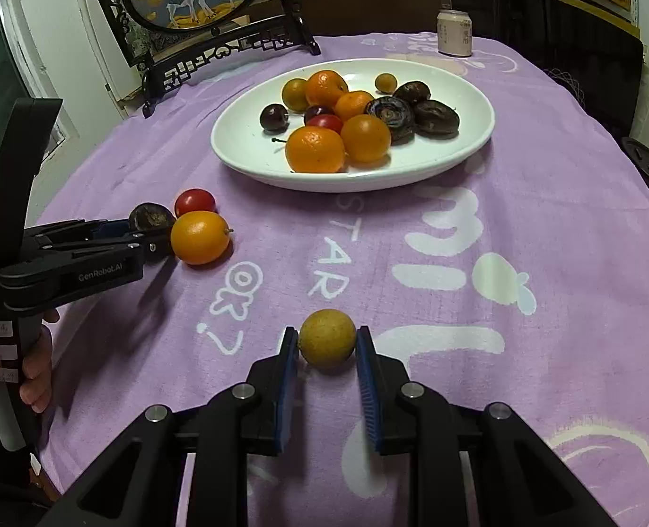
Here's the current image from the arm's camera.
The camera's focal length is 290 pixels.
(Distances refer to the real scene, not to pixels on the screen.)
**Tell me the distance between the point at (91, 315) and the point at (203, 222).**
About 13.0 centimeters.

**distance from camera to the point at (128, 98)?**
About 108.0 centimeters.

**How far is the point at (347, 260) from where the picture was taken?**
About 16.7 centimeters.

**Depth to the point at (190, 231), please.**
About 16.6 centimeters.

